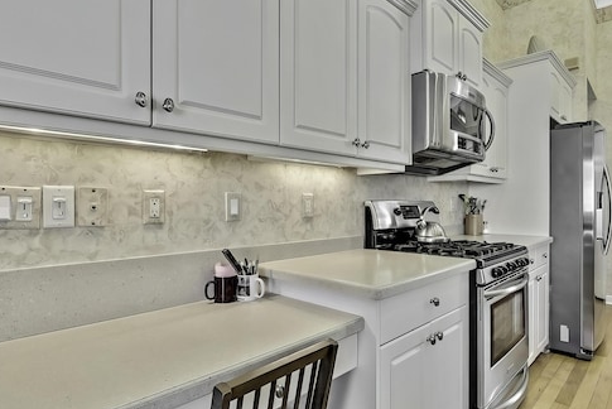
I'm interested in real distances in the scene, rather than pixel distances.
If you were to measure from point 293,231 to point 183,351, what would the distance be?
0.91 meters

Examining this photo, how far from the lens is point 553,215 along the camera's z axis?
9.93 feet

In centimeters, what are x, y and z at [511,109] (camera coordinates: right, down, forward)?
(180, -83, 327)

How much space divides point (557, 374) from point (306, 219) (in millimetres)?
2238

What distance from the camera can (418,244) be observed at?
7.45ft

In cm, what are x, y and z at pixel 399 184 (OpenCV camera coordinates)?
(62, -13, 250)

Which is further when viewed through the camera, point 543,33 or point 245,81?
point 543,33

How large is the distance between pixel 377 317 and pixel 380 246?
3.33 ft

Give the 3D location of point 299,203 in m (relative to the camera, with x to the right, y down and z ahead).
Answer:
(-0.03, 0.00, 1.82)

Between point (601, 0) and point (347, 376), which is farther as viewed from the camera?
point (601, 0)

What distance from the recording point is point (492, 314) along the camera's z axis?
1.81 meters

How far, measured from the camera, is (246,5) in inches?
48.0

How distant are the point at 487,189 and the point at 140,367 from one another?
332 cm

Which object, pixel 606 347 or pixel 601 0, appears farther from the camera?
pixel 601 0

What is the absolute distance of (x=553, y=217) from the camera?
9.93 feet

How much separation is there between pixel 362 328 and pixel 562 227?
8.38ft

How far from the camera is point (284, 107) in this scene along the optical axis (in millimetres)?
1343

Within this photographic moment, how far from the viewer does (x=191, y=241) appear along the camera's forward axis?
1412 mm

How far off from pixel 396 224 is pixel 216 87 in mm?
1495

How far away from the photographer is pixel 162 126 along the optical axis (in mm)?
1018

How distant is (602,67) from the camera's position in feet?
14.5

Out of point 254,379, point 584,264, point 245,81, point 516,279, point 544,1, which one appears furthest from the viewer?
point 544,1

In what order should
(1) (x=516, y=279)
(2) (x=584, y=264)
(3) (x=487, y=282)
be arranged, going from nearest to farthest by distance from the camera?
(3) (x=487, y=282), (1) (x=516, y=279), (2) (x=584, y=264)
